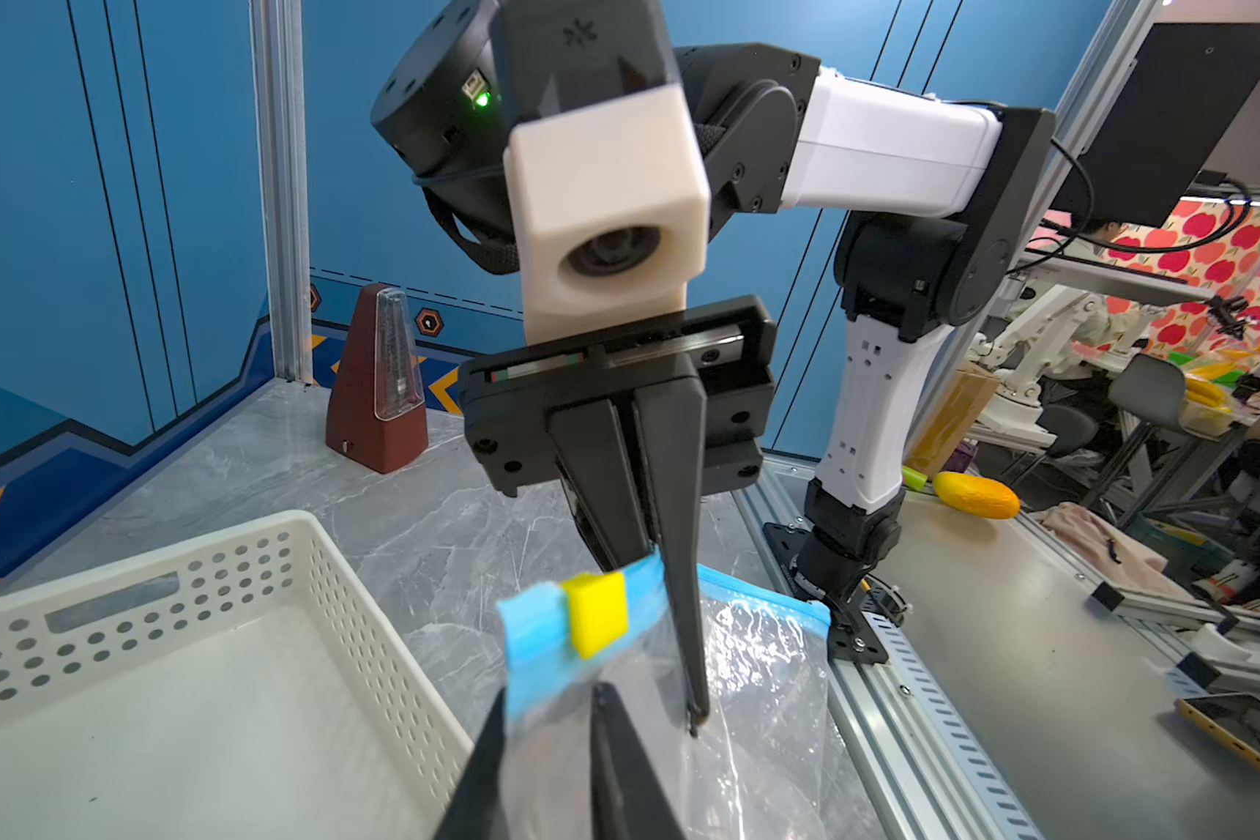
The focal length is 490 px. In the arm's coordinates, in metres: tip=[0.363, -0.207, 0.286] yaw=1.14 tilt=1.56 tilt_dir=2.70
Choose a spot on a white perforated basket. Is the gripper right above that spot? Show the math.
White perforated basket: at (176, 579)
Going straight down, the gripper lands: below the picture
Offset right in the picture ≈ -0.245 m
Offset up in the picture ≈ 0.210 m
Picture right, in the arm's axes = (cos(yaw), sin(yaw)) = (cos(1.14), sin(1.14)) = (0.418, 0.909)
Picture up, in the arm's axes = (-sin(yaw), cos(yaw)) = (-0.909, 0.418)
Move = offset right × picture right + offset up × picture up = -0.245 × (0.418, 0.909) + 0.210 × (-0.909, 0.418) = (-0.293, -0.135) m
Target = tip + move = (0.363, -0.207) + (-0.293, -0.135) = (0.070, -0.342) m
Distance to move = √((-0.293)² + (-0.135)²) = 0.323 m
Lined up (within 0.02 m)? 0.323 ≥ 0.02, so no
